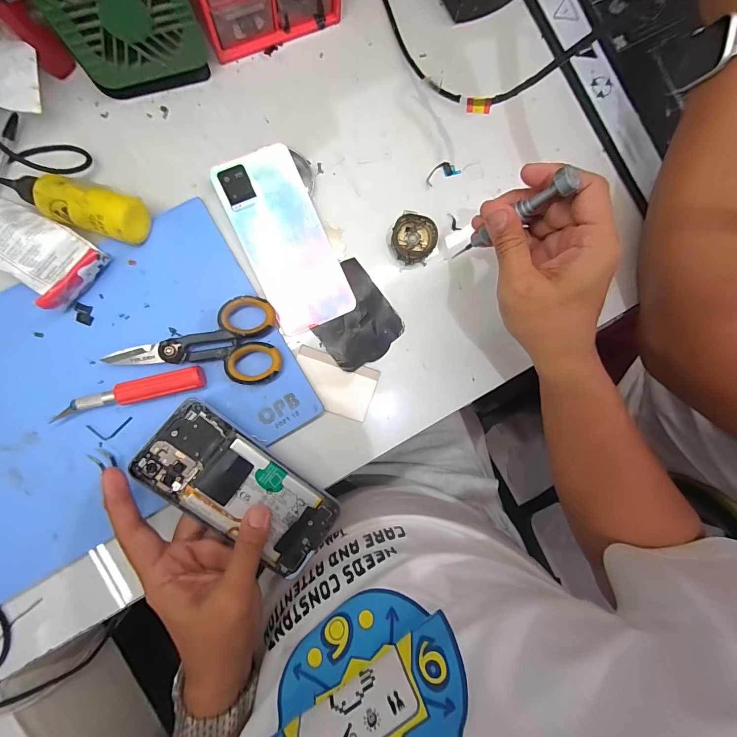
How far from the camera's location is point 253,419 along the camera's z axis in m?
0.32

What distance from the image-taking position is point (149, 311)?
0.32 metres

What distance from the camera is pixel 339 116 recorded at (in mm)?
353

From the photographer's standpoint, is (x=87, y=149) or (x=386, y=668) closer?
(x=386, y=668)

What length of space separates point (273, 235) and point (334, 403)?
0.537 feet

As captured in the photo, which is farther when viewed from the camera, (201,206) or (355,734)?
(201,206)

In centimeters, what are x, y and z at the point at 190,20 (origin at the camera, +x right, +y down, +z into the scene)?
(-13.9, -27.3, 28.7)

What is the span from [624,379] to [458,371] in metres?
0.43

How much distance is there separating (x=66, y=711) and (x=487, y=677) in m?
0.38

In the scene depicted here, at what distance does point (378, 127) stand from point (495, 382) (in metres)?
0.27

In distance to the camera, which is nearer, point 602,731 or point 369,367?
point 602,731

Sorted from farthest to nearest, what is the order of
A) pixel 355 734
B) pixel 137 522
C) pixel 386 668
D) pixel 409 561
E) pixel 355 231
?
pixel 355 231 → pixel 409 561 → pixel 137 522 → pixel 386 668 → pixel 355 734

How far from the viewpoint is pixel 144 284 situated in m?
0.32

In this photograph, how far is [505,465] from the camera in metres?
1.12

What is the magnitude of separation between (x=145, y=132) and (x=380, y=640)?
0.47 m

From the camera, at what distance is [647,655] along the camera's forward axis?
0.19 m

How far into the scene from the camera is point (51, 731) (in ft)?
1.02

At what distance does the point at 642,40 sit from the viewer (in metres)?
0.39

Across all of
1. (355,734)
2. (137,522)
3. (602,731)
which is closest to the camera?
(602,731)

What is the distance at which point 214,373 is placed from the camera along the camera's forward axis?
12.46 inches

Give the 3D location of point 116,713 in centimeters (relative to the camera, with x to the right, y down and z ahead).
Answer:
(-25.5, 34.9, 37.0)

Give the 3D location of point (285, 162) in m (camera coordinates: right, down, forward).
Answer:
(-0.074, -0.185, 0.328)

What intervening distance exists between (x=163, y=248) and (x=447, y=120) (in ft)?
0.98
